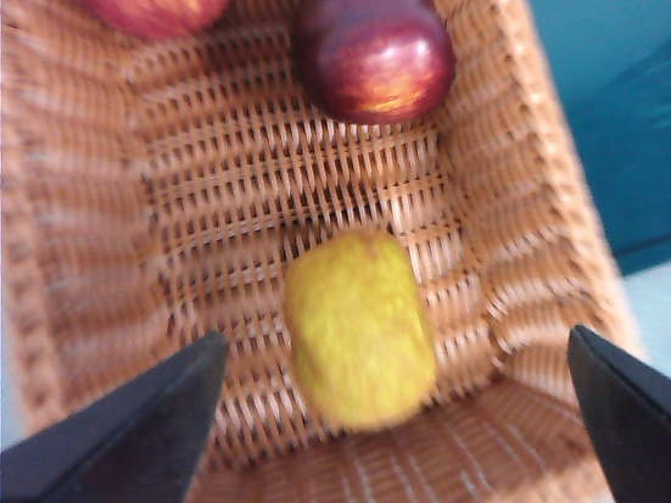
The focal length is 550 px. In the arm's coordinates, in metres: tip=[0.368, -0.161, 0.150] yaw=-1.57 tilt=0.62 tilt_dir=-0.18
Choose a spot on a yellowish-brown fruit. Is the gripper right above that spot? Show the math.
Yellowish-brown fruit: at (359, 331)
Where the gripper would land: (377, 348)
Offset right in the picture ≈ -0.006 m
Offset up in the picture ≈ 0.005 m
Picture right, in the arm's axes = (cos(yaw), sin(yaw)) = (cos(-1.57), sin(-1.57)) = (0.001, -1.000)
Picture up, in the arm's axes = (-sin(yaw), cos(yaw)) = (1.000, 0.001)
Move = offset right · picture right + offset up · picture up = -0.006 · (0.001, -1.000) + 0.005 · (1.000, 0.001) = (0.005, 0.006) m
Target = tip + move = (0.368, -0.161) + (0.005, 0.006) = (0.373, -0.155) m
Length of the move = √(0.005² + 0.006²) = 0.008 m
Lined up (within 0.02 m)? 0.008 < 0.02, so yes
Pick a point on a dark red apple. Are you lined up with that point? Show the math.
Dark red apple: at (375, 44)
Where the gripper would land: (377, 348)
Offset right in the picture ≈ -0.003 m
Offset up in the picture ≈ 0.107 m
Picture right, in the arm's axes = (cos(yaw), sin(yaw)) = (cos(-1.57), sin(-1.57)) = (0.001, -1.000)
Picture up, in the arm's axes = (-sin(yaw), cos(yaw)) = (1.000, 0.001)
Move = offset right · picture right + offset up · picture up = -0.003 · (0.001, -1.000) + 0.107 · (1.000, 0.001) = (0.107, 0.003) m
Target = tip + move = (0.368, -0.161) + (0.107, 0.003) = (0.475, -0.158) m
Length of the move = √(0.107² + 0.003²) = 0.107 m
Lined up (within 0.02 m)? 0.107 ≥ 0.02, so no
